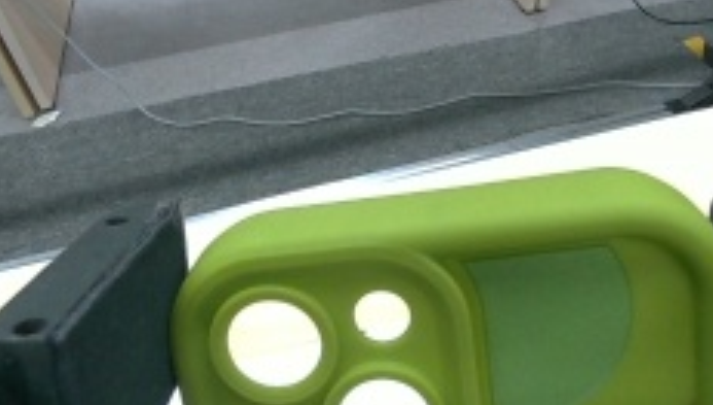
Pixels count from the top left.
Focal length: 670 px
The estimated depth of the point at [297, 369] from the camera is 1 ft.
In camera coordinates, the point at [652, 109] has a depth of 4 ft.
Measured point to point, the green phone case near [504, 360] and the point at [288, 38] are 5 ft apart.
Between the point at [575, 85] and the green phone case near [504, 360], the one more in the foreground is the green phone case near [504, 360].
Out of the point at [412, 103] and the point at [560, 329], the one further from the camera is the point at [412, 103].
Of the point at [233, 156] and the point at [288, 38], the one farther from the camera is the point at [288, 38].
